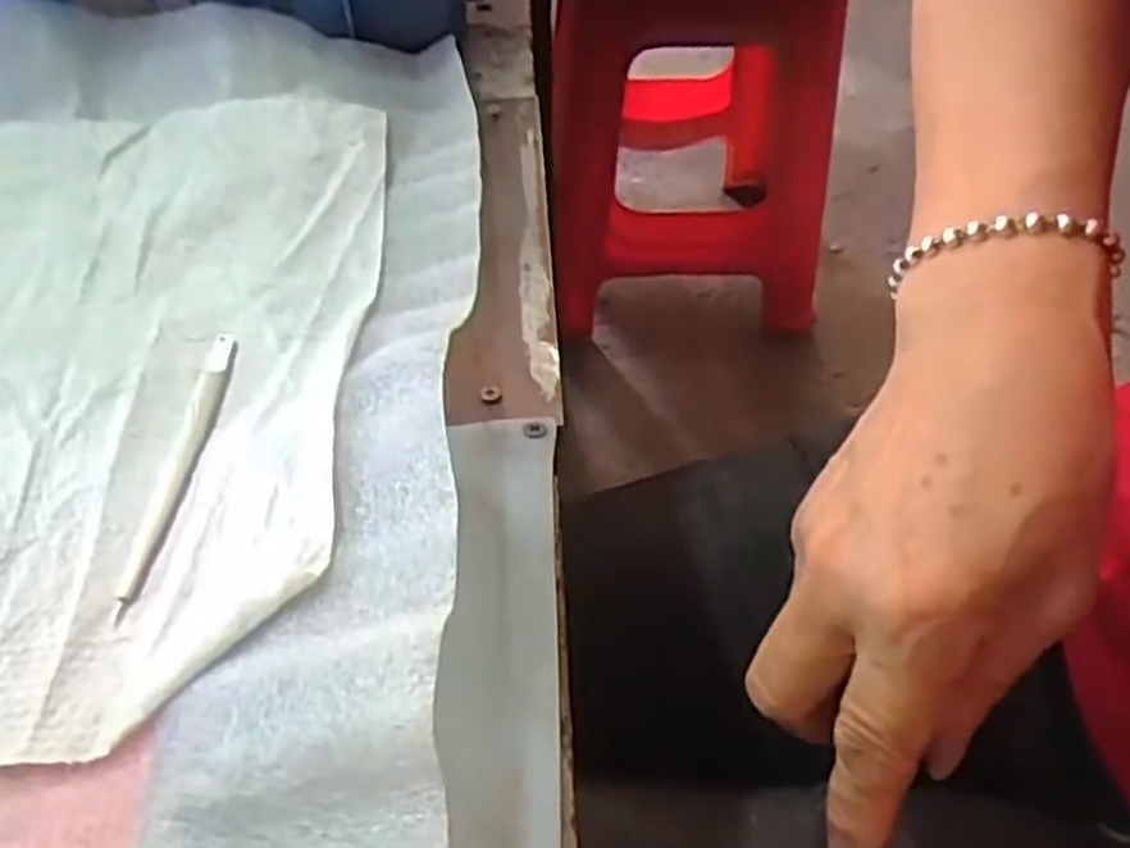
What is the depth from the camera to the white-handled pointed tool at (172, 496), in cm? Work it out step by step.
Edges: (230, 334), (116, 625)
Actual size parallel to the image plane ≈ 9.6 cm
Size in pixels = √((230 − 116)² + (625 − 334)²) = 313 px
Focal length ≈ 940 px
Distance = focal length × actual size / size in pixels = 940 × 9.6 / 313 = 28.8 cm
